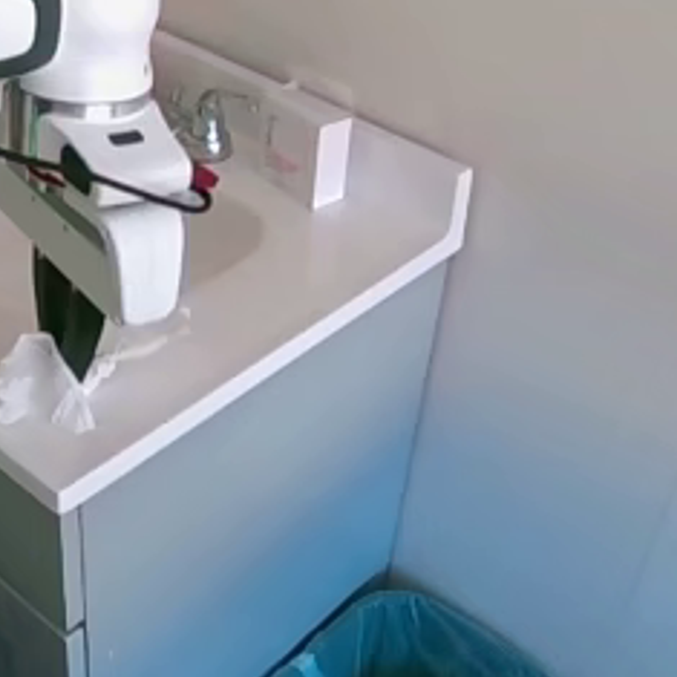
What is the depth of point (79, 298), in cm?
72.5
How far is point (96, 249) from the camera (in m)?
0.677
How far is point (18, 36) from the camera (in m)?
0.600
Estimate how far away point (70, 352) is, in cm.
75.3
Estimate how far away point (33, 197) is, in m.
0.736
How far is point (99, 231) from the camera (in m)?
0.674
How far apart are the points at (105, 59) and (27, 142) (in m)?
0.073
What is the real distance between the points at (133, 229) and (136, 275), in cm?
2.8
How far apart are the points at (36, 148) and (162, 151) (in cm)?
7.7
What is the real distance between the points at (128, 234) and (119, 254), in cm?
1.3
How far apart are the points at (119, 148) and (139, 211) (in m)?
0.038
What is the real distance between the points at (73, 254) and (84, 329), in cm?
6.4
